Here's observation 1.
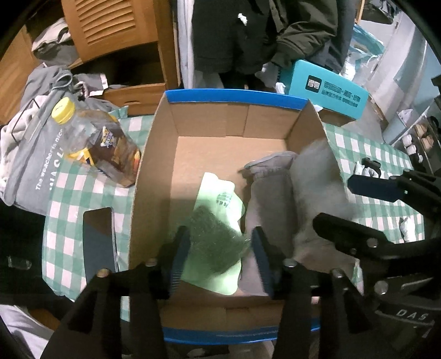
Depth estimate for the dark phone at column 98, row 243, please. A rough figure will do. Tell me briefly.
Around 23 cm.
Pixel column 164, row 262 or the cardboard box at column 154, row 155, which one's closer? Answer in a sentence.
That would be pixel column 164, row 262.
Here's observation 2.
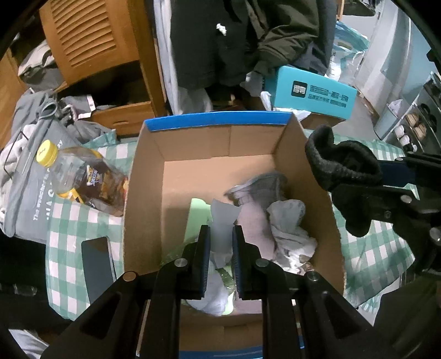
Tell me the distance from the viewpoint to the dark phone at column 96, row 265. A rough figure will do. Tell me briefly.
22 cm.
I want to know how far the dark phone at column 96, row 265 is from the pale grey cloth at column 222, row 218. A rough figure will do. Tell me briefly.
Somewhere around 28 cm.
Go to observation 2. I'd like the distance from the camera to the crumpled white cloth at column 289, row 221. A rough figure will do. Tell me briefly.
Maybe 18 cm.
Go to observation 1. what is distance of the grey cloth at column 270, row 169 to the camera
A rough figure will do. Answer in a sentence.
The grey cloth at column 270, row 169 sits about 22 cm away.
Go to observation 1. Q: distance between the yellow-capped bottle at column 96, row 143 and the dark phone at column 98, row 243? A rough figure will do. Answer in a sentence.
The distance is about 18 cm.
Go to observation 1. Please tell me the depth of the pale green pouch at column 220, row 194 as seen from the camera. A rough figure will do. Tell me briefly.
Depth: 26 cm.
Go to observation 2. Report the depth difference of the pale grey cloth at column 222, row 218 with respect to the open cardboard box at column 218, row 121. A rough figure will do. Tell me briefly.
-11 cm.
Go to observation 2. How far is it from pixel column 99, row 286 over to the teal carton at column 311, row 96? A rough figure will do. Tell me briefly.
Straight line: 72 cm.
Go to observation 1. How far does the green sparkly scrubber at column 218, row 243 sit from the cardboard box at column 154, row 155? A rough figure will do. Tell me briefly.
Approximately 14 cm.
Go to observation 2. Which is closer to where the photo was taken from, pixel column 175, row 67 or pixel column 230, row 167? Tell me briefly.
Pixel column 230, row 167.
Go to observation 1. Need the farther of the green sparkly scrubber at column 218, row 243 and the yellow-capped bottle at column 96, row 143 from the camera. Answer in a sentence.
The green sparkly scrubber is farther.
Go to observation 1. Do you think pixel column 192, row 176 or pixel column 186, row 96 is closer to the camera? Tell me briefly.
Closer: pixel column 186, row 96
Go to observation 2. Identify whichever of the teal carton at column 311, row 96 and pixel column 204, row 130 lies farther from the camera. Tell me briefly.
Farther: the teal carton at column 311, row 96
